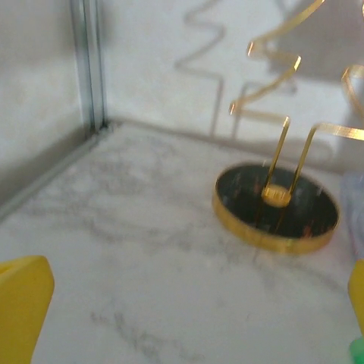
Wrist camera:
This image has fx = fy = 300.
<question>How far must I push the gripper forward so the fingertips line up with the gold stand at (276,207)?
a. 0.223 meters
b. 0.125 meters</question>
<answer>a</answer>
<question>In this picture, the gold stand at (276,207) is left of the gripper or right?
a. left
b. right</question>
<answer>b</answer>
